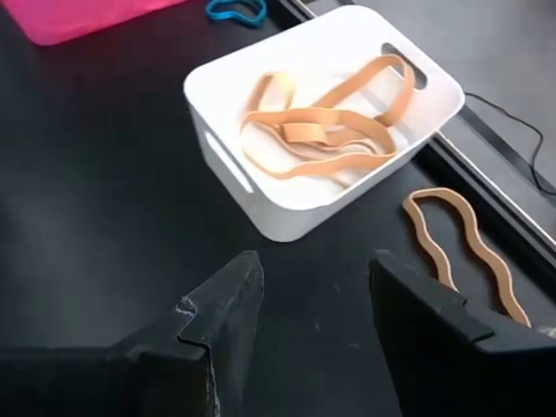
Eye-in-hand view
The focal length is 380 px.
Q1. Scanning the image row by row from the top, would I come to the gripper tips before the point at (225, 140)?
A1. no

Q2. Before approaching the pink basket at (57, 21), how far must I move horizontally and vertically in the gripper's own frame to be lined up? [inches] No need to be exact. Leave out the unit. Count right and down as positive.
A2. [-9, -4]

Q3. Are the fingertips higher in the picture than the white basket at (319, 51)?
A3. no

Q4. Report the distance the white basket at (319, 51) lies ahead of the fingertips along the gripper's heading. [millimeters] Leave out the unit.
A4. 271

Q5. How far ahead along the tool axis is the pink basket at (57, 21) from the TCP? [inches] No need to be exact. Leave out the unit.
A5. 12

